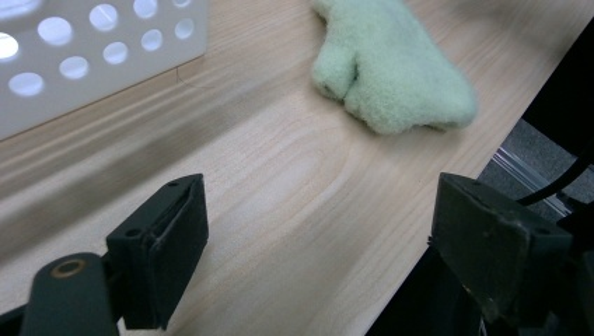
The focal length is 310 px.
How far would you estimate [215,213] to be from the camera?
116 millimetres

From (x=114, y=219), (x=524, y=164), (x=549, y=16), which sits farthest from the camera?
(x=524, y=164)

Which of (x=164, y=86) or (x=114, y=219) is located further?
(x=164, y=86)

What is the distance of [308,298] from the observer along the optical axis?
110 millimetres

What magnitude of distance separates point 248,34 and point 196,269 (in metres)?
0.128

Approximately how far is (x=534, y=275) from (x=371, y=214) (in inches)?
2.89

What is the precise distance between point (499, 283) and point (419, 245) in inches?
2.59

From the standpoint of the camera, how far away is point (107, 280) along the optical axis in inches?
2.28

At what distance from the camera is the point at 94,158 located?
114 mm

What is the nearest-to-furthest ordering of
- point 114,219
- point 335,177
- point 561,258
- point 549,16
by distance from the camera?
1. point 561,258
2. point 114,219
3. point 335,177
4. point 549,16

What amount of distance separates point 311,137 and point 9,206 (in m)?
0.115

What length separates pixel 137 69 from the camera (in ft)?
0.417

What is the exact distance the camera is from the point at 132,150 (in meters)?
0.120

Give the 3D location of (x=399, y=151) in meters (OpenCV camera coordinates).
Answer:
(0.052, -0.008, 0.155)

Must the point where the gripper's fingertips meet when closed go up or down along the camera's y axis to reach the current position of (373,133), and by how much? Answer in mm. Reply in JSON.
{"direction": "up", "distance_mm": 25}

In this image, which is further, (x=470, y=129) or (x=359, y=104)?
(x=470, y=129)

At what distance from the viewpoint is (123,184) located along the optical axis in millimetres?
113

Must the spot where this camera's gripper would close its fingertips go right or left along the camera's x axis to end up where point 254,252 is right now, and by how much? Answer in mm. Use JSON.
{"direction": "left", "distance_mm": 25}

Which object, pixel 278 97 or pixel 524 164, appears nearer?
pixel 278 97

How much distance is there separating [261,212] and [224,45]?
94 millimetres

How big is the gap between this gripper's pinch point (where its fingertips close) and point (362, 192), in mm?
31

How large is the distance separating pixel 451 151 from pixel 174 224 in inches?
5.83

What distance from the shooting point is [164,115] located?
0.131 meters

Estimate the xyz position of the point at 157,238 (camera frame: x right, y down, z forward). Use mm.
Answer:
(-29, 15, 64)

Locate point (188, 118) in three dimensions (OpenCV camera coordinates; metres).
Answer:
(-0.048, -0.022, 0.133)

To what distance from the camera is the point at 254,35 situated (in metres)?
0.170

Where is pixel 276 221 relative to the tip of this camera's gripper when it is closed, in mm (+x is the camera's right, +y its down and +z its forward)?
(-18, 14, 7)
